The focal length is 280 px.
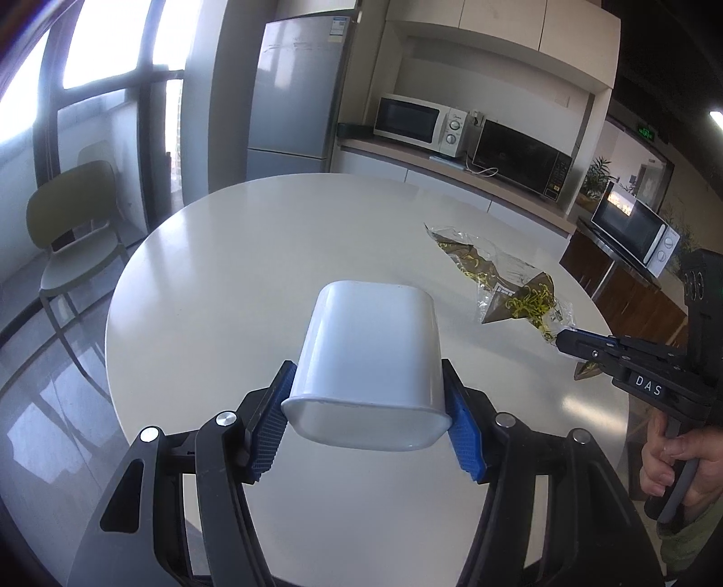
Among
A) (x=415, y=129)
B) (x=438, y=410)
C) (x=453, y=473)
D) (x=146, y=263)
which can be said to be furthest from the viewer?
(x=415, y=129)

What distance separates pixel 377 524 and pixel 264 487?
0.232ft

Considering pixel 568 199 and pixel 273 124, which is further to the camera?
pixel 273 124

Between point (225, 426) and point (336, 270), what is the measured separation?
0.258 m

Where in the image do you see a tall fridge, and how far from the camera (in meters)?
(296, 90), 1.025 meters

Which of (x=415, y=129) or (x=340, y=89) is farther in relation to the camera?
(x=415, y=129)

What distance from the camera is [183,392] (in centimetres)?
16.4

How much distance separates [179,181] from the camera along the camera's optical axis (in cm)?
149.3

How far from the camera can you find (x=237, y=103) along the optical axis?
116.2 centimetres

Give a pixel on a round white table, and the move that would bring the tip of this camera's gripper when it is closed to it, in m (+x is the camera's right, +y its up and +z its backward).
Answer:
[226,280], offset (-0.148, 0.054, -0.139)

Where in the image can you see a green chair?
[72, 225]

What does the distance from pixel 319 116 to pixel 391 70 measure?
0.608 m

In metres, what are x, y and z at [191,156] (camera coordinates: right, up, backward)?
(-1.080, 0.884, -1.312)

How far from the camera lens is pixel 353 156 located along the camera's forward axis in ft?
4.003

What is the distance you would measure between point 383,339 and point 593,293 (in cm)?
153.2

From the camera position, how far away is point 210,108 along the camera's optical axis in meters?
1.071

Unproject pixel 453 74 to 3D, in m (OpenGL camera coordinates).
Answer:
(0.515, 1.306, -1.167)

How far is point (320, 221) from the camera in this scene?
1.366 feet

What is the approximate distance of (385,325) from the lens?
10.3 centimetres

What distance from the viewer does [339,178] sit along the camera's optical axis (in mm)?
626
